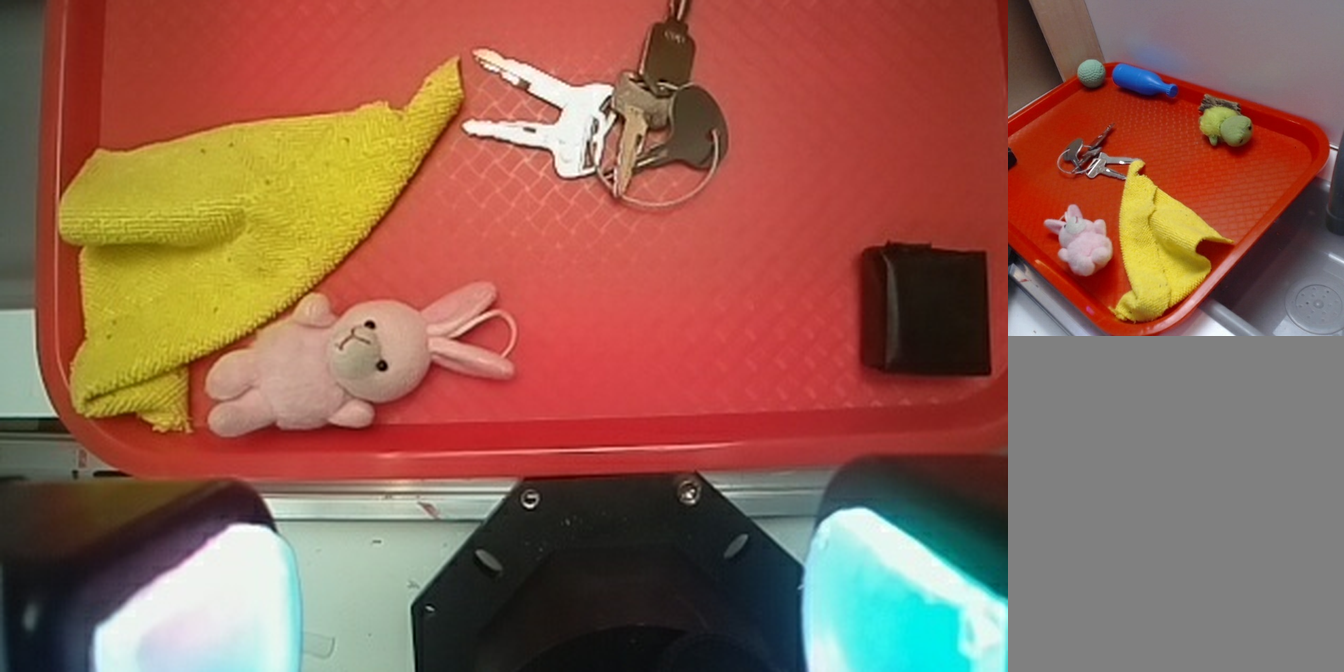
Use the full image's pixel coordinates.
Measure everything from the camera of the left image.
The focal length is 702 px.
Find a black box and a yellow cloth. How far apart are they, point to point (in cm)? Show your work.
Black box: pixel (926, 306), depth ~ 28.8 cm
Yellow cloth: pixel (231, 240), depth ~ 31.0 cm
Offset across the image ~ 30.1 cm
Depth offset = 31.0 - 28.8 = 2.2 cm
Total distance = sqrt(offset across the image**2 + depth offset**2) = sqrt(30.1**2 + 2.2**2) = 30.2 cm
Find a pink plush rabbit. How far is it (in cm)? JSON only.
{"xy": [352, 365], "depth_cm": 28.6}
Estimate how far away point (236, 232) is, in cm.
30.9
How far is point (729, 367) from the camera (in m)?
0.303
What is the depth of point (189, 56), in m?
0.321
